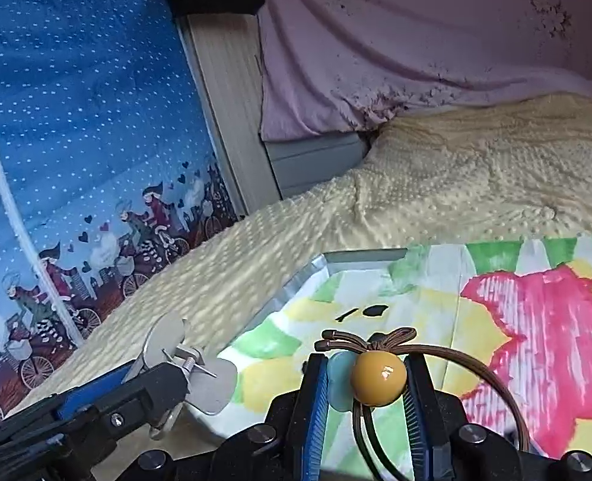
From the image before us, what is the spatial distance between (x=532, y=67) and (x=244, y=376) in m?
1.33

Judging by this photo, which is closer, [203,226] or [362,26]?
[203,226]

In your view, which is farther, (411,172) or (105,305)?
(105,305)

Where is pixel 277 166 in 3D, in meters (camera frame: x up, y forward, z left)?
(0.315, 1.537, 0.082)

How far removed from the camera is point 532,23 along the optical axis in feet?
3.46

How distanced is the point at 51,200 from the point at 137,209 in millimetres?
262

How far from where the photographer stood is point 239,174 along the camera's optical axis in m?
1.43

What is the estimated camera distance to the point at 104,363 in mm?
364

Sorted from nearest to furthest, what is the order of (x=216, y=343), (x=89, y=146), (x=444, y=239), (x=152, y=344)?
(x=152, y=344)
(x=216, y=343)
(x=444, y=239)
(x=89, y=146)

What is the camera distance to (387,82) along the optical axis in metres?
1.27

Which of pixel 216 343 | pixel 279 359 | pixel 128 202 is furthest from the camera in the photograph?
pixel 128 202

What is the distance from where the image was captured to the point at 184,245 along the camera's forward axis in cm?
108.0

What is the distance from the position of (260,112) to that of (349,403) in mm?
1539

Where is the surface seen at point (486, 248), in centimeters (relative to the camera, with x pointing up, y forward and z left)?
(-0.5, 31.7, -18.1)

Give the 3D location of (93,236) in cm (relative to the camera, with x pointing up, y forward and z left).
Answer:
(2.1, 84.9, 53.3)

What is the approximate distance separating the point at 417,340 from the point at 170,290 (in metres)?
0.34

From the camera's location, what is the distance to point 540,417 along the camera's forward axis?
165mm

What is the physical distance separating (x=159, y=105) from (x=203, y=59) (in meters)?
0.36

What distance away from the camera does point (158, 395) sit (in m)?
0.14

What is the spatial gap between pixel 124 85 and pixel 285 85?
0.71 m

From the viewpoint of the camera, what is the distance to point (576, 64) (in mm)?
999

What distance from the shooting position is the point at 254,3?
120.9 cm

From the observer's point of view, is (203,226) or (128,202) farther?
(203,226)
